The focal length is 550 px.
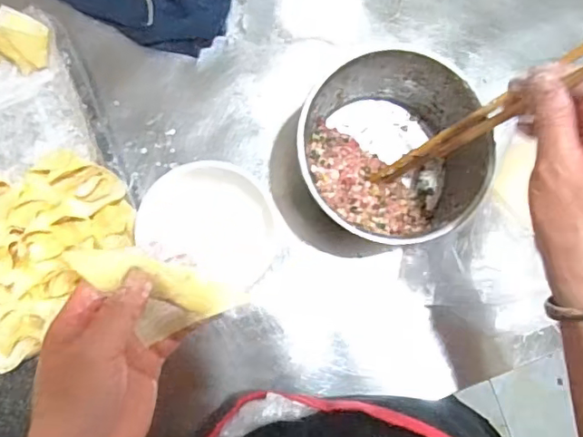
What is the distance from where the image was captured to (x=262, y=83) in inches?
21.10

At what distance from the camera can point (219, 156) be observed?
1.734ft

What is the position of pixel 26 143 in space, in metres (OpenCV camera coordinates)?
(-0.230, -0.065, 0.518)

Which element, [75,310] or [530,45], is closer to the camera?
[75,310]

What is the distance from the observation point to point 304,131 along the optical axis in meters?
0.427

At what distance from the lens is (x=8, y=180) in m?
0.493

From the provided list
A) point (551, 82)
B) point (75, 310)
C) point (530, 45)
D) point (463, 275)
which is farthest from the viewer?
point (530, 45)

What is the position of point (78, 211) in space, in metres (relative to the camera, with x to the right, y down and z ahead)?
(-0.180, -0.005, 0.498)

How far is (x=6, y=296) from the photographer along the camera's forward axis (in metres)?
0.483

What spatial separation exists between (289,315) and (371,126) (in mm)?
195

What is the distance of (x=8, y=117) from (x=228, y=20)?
0.694ft

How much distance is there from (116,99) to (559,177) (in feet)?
1.287

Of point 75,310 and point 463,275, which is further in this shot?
point 463,275

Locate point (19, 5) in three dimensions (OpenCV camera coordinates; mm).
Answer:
(-232, -183, 511)

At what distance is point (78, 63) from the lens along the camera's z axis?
0.518 m

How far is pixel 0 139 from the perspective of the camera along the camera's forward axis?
0.519m

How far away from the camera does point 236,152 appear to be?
1.733ft

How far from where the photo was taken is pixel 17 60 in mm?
515

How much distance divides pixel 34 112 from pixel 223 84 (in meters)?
0.166

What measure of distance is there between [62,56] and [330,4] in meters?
0.249

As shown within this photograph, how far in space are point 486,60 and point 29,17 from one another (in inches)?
16.40

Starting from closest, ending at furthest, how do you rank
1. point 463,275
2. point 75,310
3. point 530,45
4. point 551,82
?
point 551,82
point 75,310
point 463,275
point 530,45

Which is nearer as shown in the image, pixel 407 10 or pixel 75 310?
pixel 75 310
